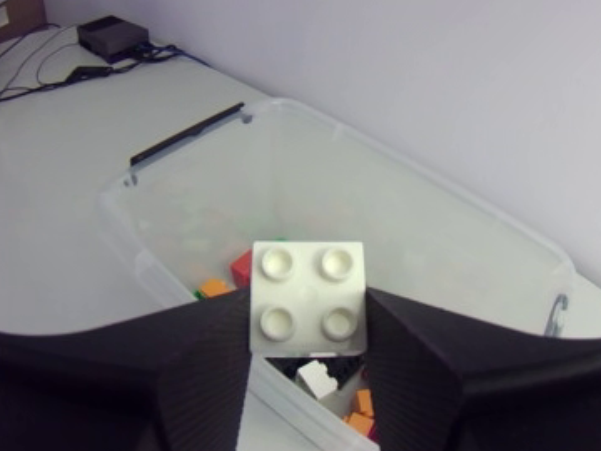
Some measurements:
What's the depth to point (378,321)?
1) 6.7 inches 2) 3.3 inches
Answer:
2) 3.3 inches
Depth of point (87,29) from the viewer?
1) 19.2 inches 2) 87.5 inches 3) 31.8 inches 4) 52.8 inches
Answer:
3) 31.8 inches
I want to know how far point (428,134) is from the camera.
1) 33.4 inches 2) 20.3 inches
Answer:
2) 20.3 inches
